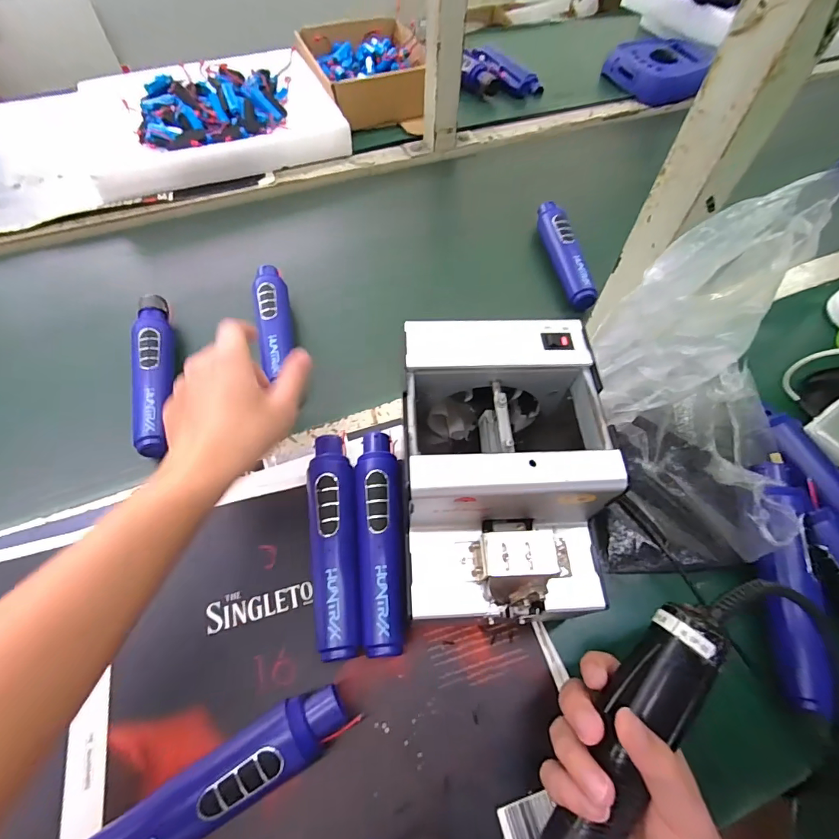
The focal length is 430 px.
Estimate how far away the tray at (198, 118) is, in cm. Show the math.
Endpoints: (84, 151), (334, 101)
Physical span ≈ 39.4 cm
Span in pixels = sqrt((334 - 84)^2 + (151 - 101)^2) = 255 px
Distance = focal length * physical span / span in pixels = 430 * 39.4 / 255 = 66.4 cm
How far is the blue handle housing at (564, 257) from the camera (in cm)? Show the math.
Endpoints: (543, 202), (587, 310)
Physical span ≈ 14.5 cm
Span in pixels = sqrt((587 - 543)^2 + (310 - 202)^2) = 117 px
Distance = focal length * physical span / span in pixels = 430 * 14.5 / 117 = 53.3 cm
